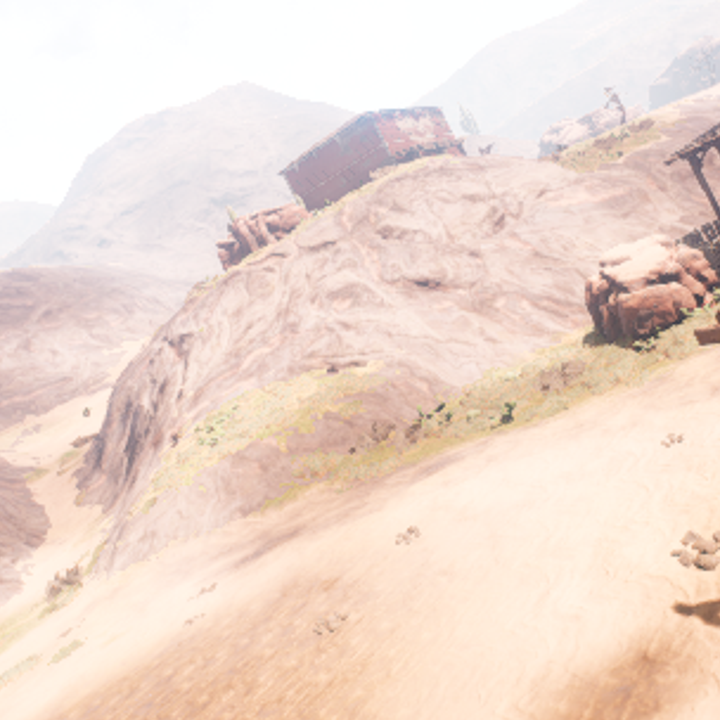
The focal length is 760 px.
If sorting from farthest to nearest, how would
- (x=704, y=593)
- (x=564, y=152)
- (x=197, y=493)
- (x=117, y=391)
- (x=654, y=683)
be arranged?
(x=564, y=152), (x=117, y=391), (x=197, y=493), (x=704, y=593), (x=654, y=683)

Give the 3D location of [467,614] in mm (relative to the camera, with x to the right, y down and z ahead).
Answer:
(1288, 2882, 9156)

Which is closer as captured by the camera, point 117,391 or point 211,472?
point 211,472

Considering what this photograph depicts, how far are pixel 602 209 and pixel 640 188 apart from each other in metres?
3.59

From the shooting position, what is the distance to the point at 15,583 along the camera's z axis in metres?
26.6

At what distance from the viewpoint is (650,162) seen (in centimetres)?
3274

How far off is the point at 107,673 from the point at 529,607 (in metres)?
8.88

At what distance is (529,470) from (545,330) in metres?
11.8

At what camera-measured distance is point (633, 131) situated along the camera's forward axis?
39.5m

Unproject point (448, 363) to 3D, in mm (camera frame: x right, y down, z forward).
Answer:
(2830, -12, 23557)

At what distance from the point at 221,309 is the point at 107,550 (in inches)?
442

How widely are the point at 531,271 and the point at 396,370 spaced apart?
6.69 m

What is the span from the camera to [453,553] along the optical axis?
36.9 ft

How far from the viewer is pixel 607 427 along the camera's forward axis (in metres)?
13.0

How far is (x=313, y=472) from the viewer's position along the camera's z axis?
1967 cm

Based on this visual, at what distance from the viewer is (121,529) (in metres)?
23.2

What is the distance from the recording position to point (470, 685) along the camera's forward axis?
7693mm

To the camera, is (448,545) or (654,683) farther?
(448,545)

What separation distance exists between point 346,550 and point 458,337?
11.7 m

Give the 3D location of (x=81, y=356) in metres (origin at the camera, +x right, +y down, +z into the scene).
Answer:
(-19.84, -0.64, 56.37)

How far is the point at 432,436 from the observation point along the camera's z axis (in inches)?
769

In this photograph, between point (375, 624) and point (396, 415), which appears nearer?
point (375, 624)

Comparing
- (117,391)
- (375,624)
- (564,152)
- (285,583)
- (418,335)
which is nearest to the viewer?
(375,624)
